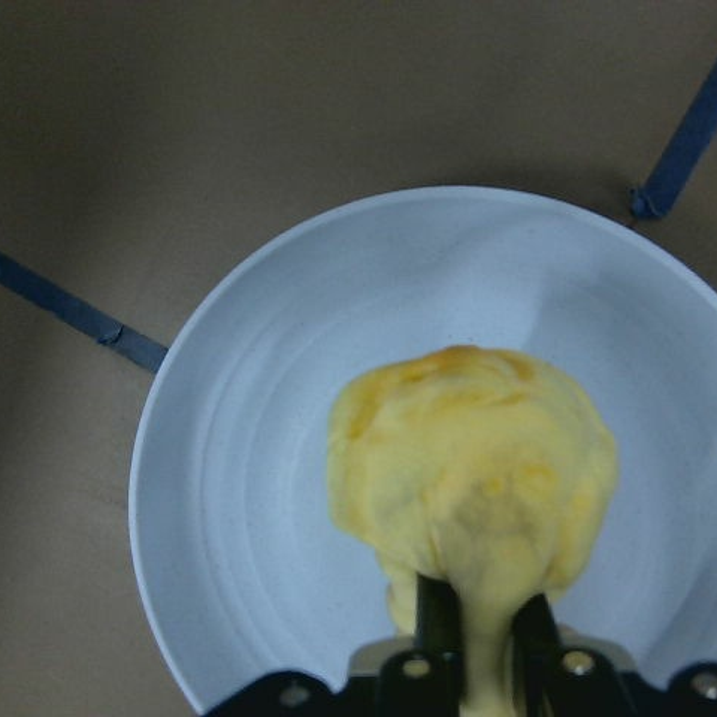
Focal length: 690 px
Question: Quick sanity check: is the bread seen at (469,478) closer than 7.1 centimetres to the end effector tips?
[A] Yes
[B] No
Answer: A

